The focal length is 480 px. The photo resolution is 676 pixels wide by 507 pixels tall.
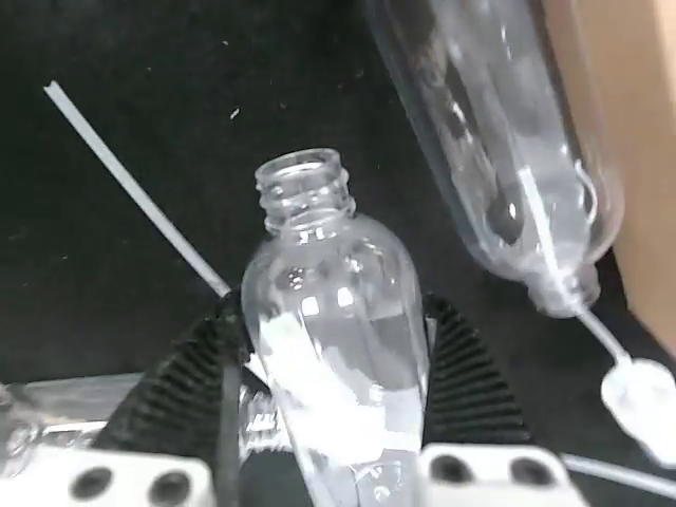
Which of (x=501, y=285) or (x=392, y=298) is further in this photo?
(x=501, y=285)

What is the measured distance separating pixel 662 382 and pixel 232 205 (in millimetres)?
168

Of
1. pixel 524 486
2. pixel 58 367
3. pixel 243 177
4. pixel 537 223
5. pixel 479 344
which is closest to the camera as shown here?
pixel 524 486

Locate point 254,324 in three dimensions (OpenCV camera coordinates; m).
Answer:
(-0.019, 0.019, 0.117)

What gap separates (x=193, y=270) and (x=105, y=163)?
45mm

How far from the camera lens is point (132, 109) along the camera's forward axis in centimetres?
14.7

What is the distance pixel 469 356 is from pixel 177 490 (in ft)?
0.212

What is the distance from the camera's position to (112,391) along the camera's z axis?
18.0 cm

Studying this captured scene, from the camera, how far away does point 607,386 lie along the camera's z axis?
18.2cm

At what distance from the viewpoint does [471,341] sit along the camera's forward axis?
0.111 m

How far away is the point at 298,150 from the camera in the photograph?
0.151 m

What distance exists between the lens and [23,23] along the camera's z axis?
0.138 m

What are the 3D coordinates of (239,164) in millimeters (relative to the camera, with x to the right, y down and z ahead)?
(-30, -27, 153)

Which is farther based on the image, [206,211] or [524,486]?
[206,211]

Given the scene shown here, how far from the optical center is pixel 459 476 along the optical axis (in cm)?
7.9

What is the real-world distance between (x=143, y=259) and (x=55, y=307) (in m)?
0.042

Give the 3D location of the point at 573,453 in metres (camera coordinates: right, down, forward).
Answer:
(0.102, 0.086, 0.203)

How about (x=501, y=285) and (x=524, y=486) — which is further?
(x=501, y=285)

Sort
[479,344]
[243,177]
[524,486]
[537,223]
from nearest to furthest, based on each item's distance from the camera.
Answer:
[524,486] < [479,344] < [537,223] < [243,177]

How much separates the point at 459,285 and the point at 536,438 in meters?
0.087

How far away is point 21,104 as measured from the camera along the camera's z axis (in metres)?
0.147

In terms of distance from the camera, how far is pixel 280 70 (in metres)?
0.141

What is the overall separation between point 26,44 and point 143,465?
0.128m
